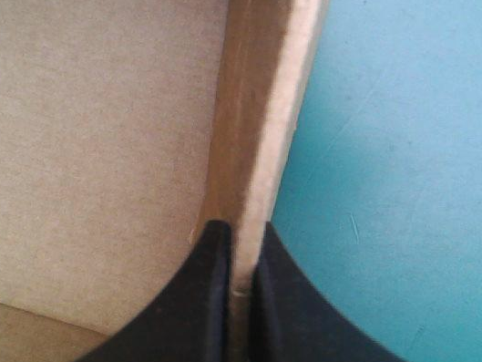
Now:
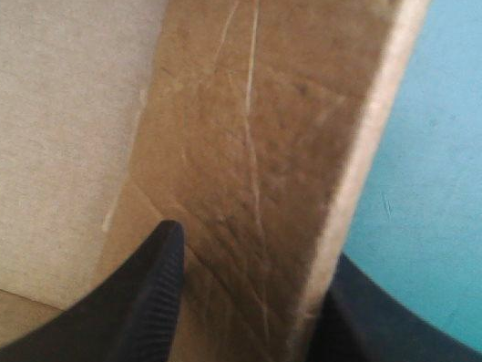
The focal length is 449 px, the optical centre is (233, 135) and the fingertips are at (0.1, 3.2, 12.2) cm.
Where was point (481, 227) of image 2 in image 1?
[443, 244]
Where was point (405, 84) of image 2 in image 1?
[363, 115]
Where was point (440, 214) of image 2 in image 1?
[403, 233]
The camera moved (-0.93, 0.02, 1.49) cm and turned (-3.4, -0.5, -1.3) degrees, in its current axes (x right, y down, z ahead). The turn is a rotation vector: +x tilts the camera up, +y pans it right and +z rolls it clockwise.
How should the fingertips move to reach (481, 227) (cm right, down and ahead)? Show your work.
Same point in image 1: (443, 244)
Lens distortion: small
Without the rotation = (443, 244) rotated by (3.4, 0.5, 1.3) degrees = (443, 221)
Parallax in x = 443 − 481 = -38 px
Pixels from centre = 443 − 233 = 210 px
Depth = (focal length × move right − pixels from centre × move ahead) ÷ parallax = (449 × (-0.93) − 210 × 1.49) ÷ (-38) = (-417.57 − 312.9) ÷ (-38) = -730.47 ÷ (-38) = 19.2 cm
Right of the camera = (x − centre x) × depth ÷ focal length = (481 − 233) × 19.2 ÷ 449 = 10.6 cm
Down from the camera = (y − centre y) × depth ÷ focal length = (227 − 135) × 19.2 ÷ 449 = 3.9 cm
From the fingertips = (right, down, depth) − fingertips = (10.6, 3.9, 19.2) − (0.1, 3.2, 12.2) = (10.5, 0.7, 7.0) cm
If I closed now, would that point be between the fingertips? no
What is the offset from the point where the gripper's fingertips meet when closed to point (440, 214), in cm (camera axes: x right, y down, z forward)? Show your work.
Same point in image 1: (403, 233)
Lens distortion: small
Without the rotation = (403, 233) rotated by (3.4, 0.5, 1.3) degrees = (404, 210)
Parallax in x = 404 − 440 = -36 px
Pixels from centre = 404 − 233 = 171 px
Depth = (focal length × move right − pixels from centre × move ahead) ÷ parallax = (449 × (-0.93) − 171 × 1.49) ÷ (-36) = (-417.57 − 254.79) ÷ (-36) = -672.36 ÷ (-36) = 18.7 cm
Right of the camera = (x − centre x) × depth ÷ focal length = (440 − 233) × 18.7 ÷ 449 = 8.6 cm
Down from the camera = (y − centre y) × depth ÷ focal length = (214 − 135) × 18.7 ÷ 449 = 3.3 cm
From the fingertips = (right, down, depth) − fingertips = (8.6, 3.3, 18.7) − (0.1, 3.2, 12.2) = (8.5, 0.1, 6.5) cm
If I closed now, would that point be between the fingertips? no
